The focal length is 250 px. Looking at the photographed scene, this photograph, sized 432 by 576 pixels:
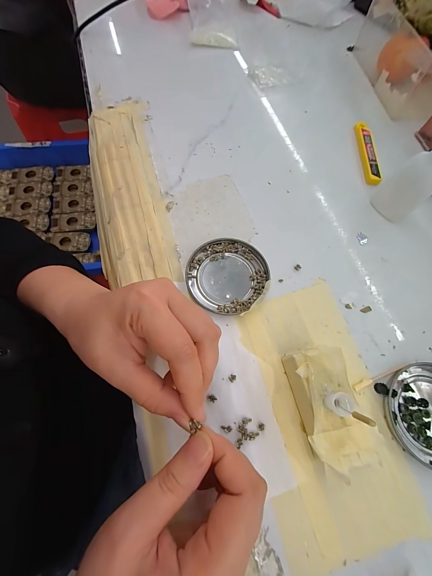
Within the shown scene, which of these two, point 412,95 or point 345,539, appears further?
point 412,95

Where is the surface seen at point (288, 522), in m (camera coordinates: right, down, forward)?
(0.052, 0.167, 0.178)

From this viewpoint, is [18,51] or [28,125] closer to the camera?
[18,51]

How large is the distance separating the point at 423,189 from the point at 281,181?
14.0cm

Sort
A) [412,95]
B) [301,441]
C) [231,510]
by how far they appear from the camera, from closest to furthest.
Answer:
[231,510] < [301,441] < [412,95]

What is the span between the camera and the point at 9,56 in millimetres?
657

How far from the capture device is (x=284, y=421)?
0.665 feet

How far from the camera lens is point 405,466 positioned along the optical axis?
0.193 meters

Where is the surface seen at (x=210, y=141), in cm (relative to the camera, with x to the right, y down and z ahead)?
(-0.7, -19.0, 32.2)

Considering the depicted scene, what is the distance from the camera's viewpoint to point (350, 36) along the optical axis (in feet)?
1.365

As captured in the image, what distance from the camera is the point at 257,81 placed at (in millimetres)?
360

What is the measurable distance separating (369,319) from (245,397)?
0.141m

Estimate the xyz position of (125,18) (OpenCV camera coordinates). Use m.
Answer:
(-0.166, -0.495, 0.457)

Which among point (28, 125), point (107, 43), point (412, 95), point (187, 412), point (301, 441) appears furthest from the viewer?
point (28, 125)

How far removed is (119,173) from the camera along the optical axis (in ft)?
0.945

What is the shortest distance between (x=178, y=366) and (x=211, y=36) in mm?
515

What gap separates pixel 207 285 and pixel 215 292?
0.011m

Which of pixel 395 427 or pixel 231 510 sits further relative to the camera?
pixel 395 427

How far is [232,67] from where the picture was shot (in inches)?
15.33

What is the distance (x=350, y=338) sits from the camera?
23.1 cm

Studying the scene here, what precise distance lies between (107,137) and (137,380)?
311 mm

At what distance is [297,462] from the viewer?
0.192 meters

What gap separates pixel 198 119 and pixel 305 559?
528 millimetres
